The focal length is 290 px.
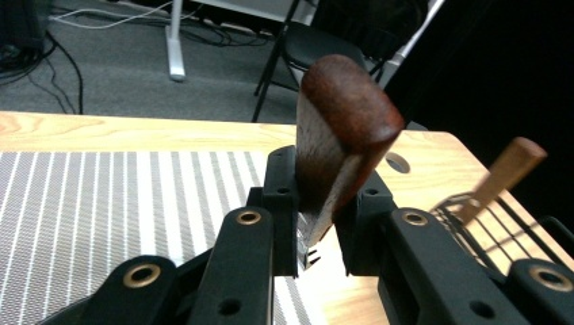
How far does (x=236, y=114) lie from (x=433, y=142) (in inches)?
38.60

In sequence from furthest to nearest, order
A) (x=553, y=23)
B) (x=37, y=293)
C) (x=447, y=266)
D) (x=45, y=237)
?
(x=553, y=23) → (x=45, y=237) → (x=37, y=293) → (x=447, y=266)

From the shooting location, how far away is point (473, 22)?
3.945ft

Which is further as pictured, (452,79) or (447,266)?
(452,79)

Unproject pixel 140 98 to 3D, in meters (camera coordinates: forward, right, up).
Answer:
(1.251, -0.629, 0.276)

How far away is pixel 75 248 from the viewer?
240mm

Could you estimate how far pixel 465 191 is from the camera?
51.4cm

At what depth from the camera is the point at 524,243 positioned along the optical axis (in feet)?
1.547

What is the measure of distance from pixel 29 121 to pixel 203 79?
1.264 m

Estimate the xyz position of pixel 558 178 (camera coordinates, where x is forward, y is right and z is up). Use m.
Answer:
(0.978, 0.910, -0.051)

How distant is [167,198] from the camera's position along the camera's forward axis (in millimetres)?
301

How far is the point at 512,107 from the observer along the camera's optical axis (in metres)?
1.115

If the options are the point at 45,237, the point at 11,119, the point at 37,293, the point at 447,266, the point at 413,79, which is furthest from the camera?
the point at 413,79

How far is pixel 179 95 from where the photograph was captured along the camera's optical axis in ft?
4.424

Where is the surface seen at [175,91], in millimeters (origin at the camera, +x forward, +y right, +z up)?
(1358, -518, 331)

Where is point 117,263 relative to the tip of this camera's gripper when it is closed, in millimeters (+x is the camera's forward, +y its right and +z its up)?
(130, -151, -76)

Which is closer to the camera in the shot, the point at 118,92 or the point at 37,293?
the point at 37,293

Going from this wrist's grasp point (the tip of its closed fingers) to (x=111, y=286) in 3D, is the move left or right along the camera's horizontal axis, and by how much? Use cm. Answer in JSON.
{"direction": "left", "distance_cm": 4.2}

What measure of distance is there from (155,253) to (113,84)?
1.241 m

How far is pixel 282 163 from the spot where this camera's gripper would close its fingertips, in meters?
0.021

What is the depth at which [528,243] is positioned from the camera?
18.72 inches

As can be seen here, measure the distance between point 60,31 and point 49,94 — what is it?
464mm

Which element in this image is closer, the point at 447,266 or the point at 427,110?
the point at 447,266

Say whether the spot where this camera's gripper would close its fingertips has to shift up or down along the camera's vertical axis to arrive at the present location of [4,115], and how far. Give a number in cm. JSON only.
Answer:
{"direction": "up", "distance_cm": 5.5}

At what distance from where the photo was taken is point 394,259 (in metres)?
0.070

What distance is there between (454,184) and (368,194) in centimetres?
51.6

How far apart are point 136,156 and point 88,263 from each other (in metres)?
0.123
